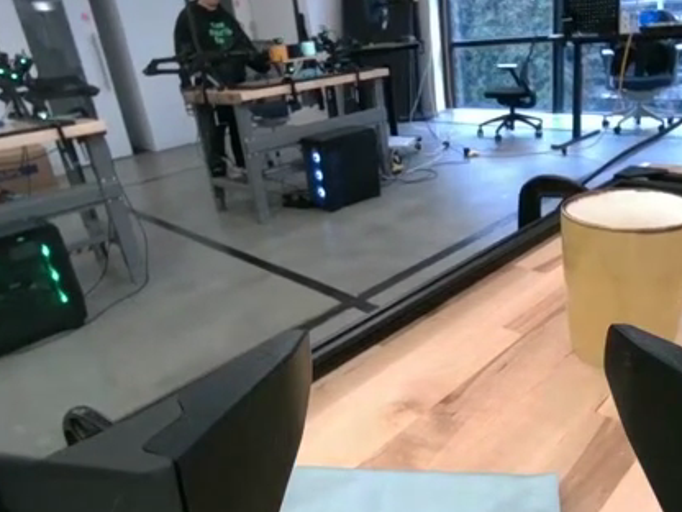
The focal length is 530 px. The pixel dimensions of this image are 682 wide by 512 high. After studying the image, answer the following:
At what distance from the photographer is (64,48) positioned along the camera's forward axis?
16.814 feet

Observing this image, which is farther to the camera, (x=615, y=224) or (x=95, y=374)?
(x=95, y=374)

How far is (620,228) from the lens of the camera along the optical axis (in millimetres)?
337

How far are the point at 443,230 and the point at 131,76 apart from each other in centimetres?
379.8

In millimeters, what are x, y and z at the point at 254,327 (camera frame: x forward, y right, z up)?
(2292, -352, -300)

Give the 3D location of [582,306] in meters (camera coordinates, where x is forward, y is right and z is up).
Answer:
(0.381, 0.183, -0.038)

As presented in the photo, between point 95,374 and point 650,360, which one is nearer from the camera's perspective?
point 650,360

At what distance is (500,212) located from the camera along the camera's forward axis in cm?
316.2

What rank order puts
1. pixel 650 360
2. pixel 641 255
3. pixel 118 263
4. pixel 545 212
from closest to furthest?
1. pixel 650 360
2. pixel 641 255
3. pixel 545 212
4. pixel 118 263

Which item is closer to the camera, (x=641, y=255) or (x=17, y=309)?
(x=641, y=255)

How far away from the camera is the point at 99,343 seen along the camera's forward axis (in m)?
2.374

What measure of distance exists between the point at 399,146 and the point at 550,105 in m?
1.560

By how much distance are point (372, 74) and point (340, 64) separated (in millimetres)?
246

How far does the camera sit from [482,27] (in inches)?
201.75

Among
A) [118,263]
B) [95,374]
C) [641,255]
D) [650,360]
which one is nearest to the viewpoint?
[650,360]

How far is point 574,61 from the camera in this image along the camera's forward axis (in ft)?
13.897

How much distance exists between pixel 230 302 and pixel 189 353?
421 millimetres

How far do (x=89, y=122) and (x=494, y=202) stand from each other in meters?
2.290

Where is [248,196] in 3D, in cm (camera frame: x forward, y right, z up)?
(420.7, -69.5, 46.0)

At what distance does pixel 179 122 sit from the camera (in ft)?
18.571

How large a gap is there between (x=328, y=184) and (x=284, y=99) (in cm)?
65.5

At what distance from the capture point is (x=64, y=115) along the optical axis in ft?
9.454

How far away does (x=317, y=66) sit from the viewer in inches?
140.21
